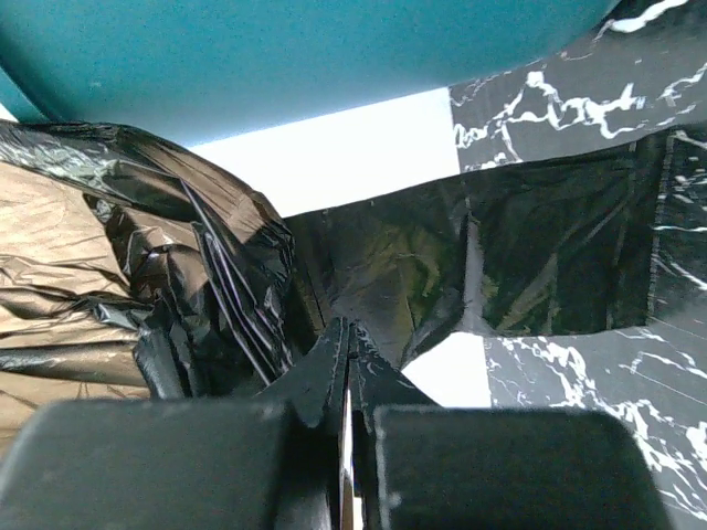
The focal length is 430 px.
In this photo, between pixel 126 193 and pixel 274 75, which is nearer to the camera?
pixel 126 193

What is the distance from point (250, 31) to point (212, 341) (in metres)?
0.108

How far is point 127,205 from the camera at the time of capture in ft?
0.441

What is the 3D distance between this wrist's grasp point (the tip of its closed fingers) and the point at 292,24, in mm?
108

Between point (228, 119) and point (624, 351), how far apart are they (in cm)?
27.7

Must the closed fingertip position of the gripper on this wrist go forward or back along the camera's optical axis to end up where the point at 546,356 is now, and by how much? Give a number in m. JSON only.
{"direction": "back", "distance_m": 0.046}

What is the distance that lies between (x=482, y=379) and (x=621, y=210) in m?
0.378

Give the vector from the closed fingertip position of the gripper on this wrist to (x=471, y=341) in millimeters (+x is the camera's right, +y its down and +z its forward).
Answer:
(152, 75, 408)

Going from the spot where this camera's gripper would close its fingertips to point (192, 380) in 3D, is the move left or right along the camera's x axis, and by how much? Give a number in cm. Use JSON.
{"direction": "left", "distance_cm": 4.5}

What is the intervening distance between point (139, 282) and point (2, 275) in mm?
37

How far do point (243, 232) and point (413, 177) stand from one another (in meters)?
0.379

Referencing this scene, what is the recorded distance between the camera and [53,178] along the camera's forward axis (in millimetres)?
130

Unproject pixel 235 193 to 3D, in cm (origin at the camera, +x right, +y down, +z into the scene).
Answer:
(-4.5, -2.8, 16.1)

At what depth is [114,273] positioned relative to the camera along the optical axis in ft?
0.434

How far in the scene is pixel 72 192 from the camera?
131mm

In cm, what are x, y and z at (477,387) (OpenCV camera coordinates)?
(16.3, 15.7, 57.0)

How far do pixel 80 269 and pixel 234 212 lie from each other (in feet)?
0.173

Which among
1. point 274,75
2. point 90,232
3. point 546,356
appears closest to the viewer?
point 546,356

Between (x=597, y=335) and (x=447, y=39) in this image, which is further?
(x=597, y=335)

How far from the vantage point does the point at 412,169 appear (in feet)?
1.656

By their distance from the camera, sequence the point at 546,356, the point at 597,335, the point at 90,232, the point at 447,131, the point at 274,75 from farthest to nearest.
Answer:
1. the point at 447,131
2. the point at 597,335
3. the point at 274,75
4. the point at 90,232
5. the point at 546,356

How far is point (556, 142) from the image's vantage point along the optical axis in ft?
1.001

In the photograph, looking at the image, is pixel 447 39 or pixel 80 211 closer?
pixel 80 211

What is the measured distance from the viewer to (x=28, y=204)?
0.421ft

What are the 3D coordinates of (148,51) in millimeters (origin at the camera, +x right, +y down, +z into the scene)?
(-71, -74, 146)

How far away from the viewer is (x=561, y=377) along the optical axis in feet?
0.307

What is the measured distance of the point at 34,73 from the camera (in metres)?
0.141
